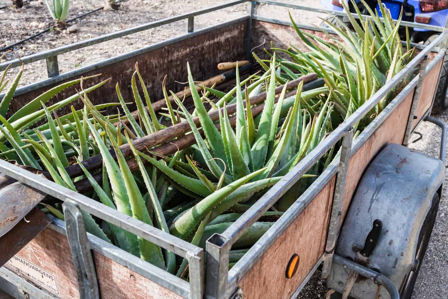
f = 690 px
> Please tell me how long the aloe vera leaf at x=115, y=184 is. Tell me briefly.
around 0.45 metres
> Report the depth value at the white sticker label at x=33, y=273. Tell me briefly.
I'd estimate 2.03 metres.
